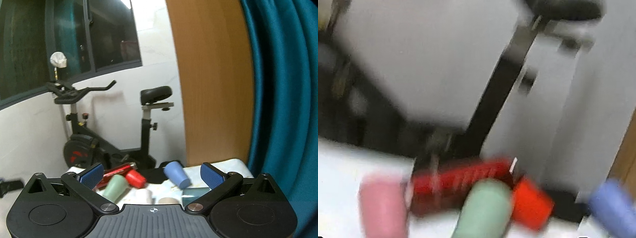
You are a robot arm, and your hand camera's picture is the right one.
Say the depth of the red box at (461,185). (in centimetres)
56.4 cm
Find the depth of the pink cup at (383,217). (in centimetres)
47.4 cm
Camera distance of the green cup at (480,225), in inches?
19.4 in
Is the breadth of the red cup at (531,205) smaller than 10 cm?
yes
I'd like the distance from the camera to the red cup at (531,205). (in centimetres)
55.4 cm
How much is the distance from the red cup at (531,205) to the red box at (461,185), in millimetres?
110 mm
